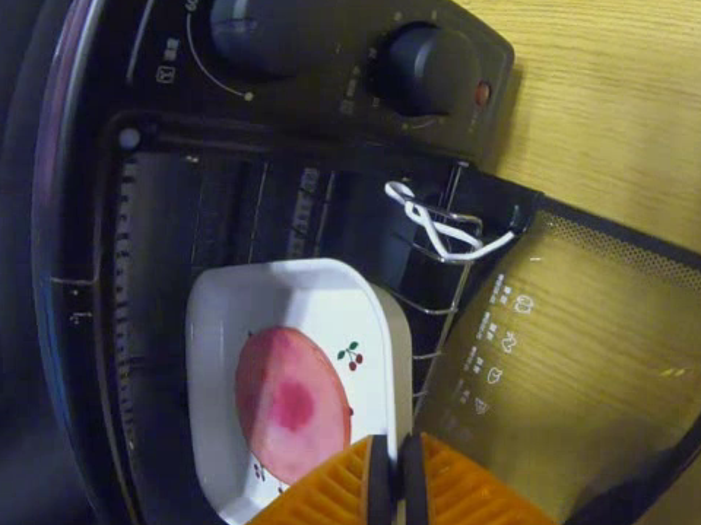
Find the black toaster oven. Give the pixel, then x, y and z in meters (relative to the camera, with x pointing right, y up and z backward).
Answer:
(142, 82), at (-0.056, 0.053, -0.108)

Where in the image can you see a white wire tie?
(440, 229)

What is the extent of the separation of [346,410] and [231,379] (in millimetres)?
87

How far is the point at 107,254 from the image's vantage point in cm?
12.4

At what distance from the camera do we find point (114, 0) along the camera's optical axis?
0.093 metres

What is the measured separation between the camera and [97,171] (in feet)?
0.367

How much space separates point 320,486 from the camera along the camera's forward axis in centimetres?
11.6

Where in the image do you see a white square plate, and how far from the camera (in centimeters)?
(297, 302), 20.5 centimeters

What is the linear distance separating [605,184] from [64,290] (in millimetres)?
220

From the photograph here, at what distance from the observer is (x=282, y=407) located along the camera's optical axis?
0.212 meters

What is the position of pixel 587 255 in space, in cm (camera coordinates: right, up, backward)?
(11.2, 0.3, -20.7)

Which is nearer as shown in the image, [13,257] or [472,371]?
[472,371]

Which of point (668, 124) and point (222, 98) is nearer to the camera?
point (222, 98)

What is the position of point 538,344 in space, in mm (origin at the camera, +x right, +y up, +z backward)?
(96, -50, -232)

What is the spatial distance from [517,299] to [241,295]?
0.140 m

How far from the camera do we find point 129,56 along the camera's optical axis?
0.338ft

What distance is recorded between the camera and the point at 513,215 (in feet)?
0.623

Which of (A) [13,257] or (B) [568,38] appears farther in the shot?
(A) [13,257]

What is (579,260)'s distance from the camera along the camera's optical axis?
0.211 m
